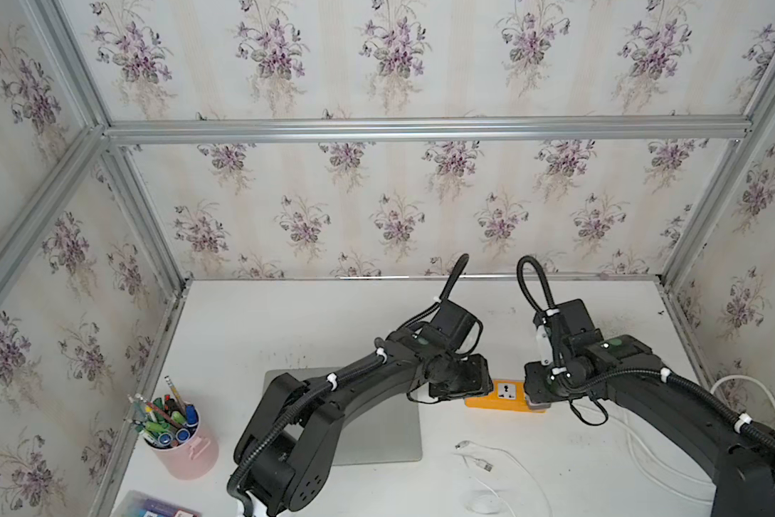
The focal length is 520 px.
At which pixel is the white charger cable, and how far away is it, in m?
(491, 466), 0.923 m
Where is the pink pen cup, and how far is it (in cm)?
(171, 426), 83.8 cm
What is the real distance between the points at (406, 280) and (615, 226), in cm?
49.3
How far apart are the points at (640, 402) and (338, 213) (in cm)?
75.6
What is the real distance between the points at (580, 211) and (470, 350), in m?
0.51
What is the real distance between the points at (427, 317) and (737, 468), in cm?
44.4
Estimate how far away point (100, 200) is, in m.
0.98
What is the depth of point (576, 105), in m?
0.97
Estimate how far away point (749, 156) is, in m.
0.99
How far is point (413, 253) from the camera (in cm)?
121.0
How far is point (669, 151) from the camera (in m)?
1.03
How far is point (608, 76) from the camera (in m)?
0.93
